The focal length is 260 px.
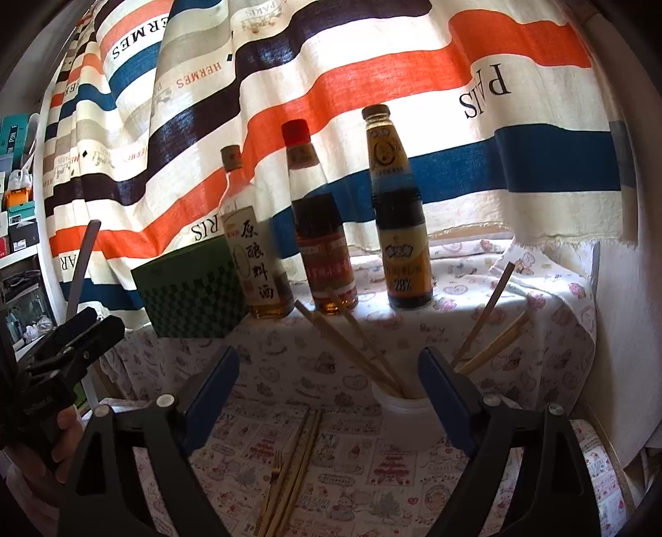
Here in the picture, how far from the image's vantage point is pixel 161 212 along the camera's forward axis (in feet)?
1.189

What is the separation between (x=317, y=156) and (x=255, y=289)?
0.654ft

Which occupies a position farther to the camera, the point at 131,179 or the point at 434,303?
the point at 131,179

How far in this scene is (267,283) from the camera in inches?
13.46

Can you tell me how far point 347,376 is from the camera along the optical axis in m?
0.331

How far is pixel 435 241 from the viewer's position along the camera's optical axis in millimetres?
394

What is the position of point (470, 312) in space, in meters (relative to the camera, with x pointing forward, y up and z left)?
(0.261, -0.039, -0.165)

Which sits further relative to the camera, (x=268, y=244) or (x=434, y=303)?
(x=268, y=244)

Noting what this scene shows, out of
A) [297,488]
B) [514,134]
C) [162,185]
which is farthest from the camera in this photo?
[162,185]

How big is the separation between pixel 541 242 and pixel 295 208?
0.921 ft

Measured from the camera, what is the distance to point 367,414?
0.324 metres

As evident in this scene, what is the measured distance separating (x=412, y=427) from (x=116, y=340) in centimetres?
27.9

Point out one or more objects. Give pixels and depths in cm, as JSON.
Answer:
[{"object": "tablecloth", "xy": [290, 355], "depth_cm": 34.0}, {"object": "fork", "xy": [275, 471], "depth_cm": 24.5}]

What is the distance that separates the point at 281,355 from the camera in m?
0.343

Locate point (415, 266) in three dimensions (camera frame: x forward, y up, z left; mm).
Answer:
(275, 14, -98)

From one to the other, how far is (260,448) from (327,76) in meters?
0.499

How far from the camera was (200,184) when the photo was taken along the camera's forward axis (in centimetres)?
37.2

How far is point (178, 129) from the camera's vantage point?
0.985 feet
